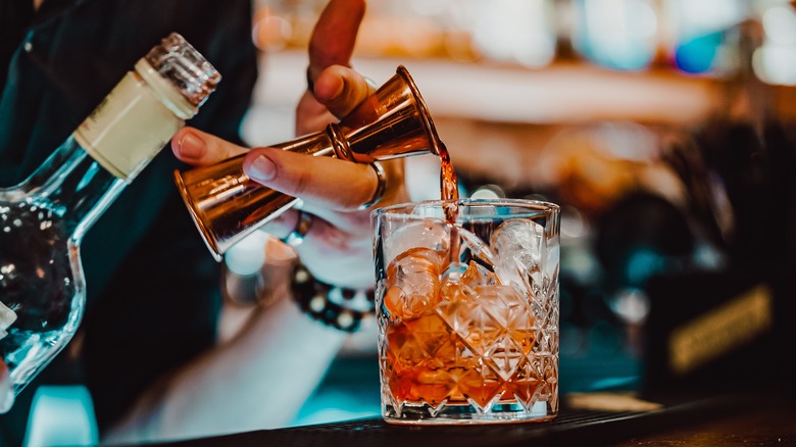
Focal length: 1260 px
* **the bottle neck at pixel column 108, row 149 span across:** 0.032 meters
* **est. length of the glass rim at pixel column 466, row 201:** 0.082 meters
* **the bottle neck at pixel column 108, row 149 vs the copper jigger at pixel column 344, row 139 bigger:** the copper jigger
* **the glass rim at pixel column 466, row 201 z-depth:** 0.537 meters
